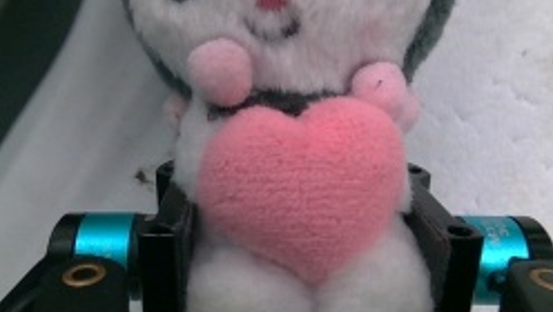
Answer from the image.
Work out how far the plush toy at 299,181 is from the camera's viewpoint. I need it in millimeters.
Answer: 56 mm
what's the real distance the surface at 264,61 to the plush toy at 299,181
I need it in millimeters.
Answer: 17 mm
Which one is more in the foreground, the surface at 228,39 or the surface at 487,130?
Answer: the surface at 228,39
